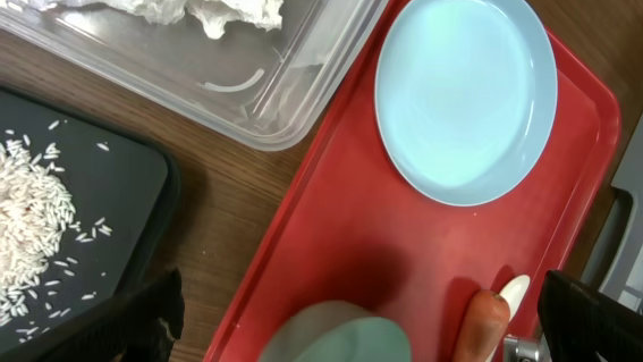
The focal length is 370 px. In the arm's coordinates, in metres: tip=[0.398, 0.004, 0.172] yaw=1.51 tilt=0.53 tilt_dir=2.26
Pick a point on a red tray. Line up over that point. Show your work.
Red tray: at (369, 246)
Going straight down, the gripper lands at: (260, 180)
Error right in the image ≈ 0.085 m
Error up in the image ≈ -0.060 m
Image right, in the arm's axes = (cos(yaw), sin(yaw)) = (cos(1.51), sin(1.51)) = (0.061, 0.998)
Image up, in the arm's axes = (-sin(yaw), cos(yaw)) = (-0.998, 0.061)
Move = error right × image right + error up × image up = 0.085 × (0.061, 0.998) + (-0.060) × (-0.998, 0.061) = (0.065, 0.081) m
Goal = tip + move = (0.398, 0.004) + (0.065, 0.081) = (0.463, 0.085) m
Length of the move = √(0.065² + 0.081²) = 0.104 m
Lined up before moving (within 0.02 m)? 0.104 ≥ 0.02, so no
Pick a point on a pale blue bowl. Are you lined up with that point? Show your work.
Pale blue bowl: at (467, 73)
Going straight down, the gripper lands at: (260, 180)
Error right in the image ≈ 0.173 m
Error up in the image ≈ 0.084 m
Image right, in the arm's axes = (cos(yaw), sin(yaw)) = (cos(1.51), sin(1.51)) = (0.061, 0.998)
Image up, in the arm's axes = (-sin(yaw), cos(yaw)) = (-0.998, 0.061)
Move = error right × image right + error up × image up = 0.173 × (0.061, 0.998) + 0.084 × (-0.998, 0.061) = (-0.073, 0.178) m
Goal = tip + move = (0.398, 0.004) + (-0.073, 0.178) = (0.325, 0.182) m
Length of the move = √((-0.073)² + 0.178²) = 0.192 m
Lined up (within 0.02 m)? 0.192 ≥ 0.02, so no
